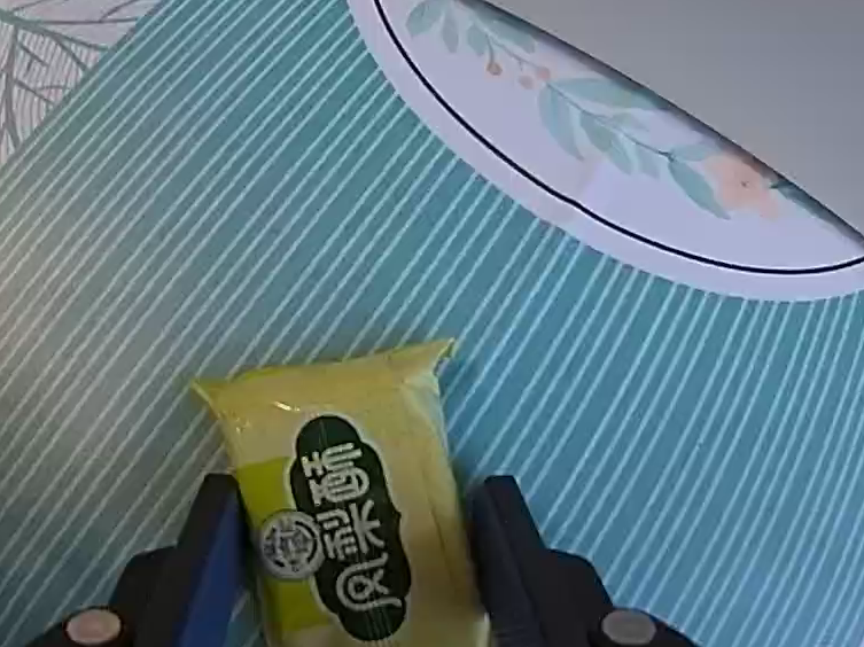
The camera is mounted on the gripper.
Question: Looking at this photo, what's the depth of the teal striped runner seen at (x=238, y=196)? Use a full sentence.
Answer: From the lens, the teal striped runner seen at (x=238, y=196) is about 15.6 cm away.

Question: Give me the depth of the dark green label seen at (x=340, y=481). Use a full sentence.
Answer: From where the picture was taken, the dark green label seen at (x=340, y=481) is about 12.0 cm away.

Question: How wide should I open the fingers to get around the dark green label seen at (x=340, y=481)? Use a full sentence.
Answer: For the dark green label seen at (x=340, y=481), the width is 1.4 cm.

